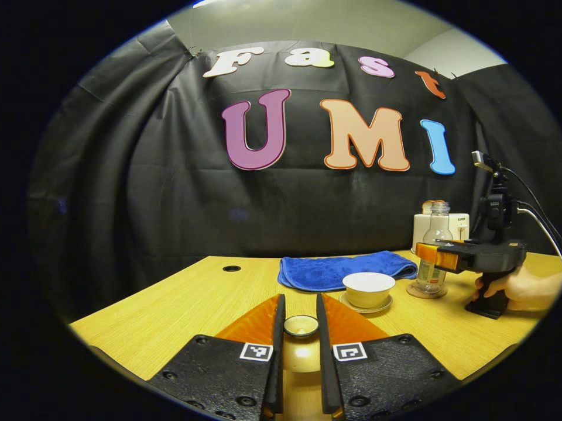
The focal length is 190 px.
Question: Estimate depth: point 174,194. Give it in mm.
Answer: I'd say 606 mm.

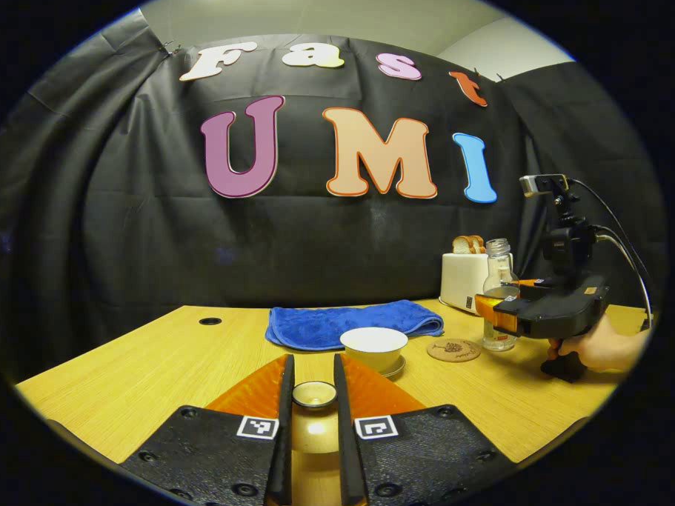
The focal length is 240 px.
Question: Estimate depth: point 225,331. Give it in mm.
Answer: I'd say 408 mm.

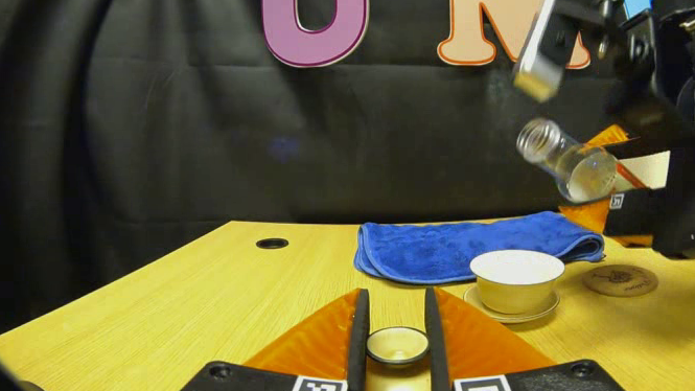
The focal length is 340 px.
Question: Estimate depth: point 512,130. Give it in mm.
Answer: I'd say 558 mm.

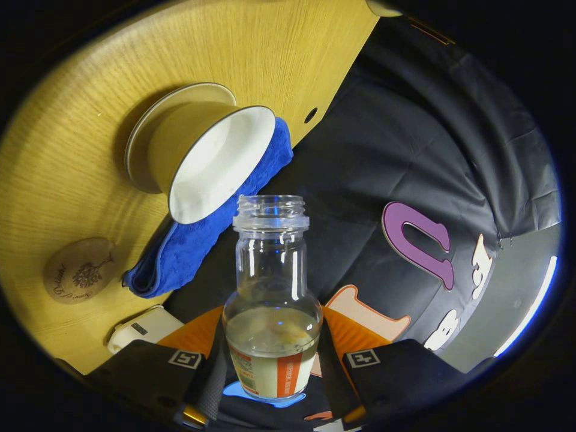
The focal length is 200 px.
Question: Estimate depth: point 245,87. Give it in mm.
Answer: I'd say 185 mm.

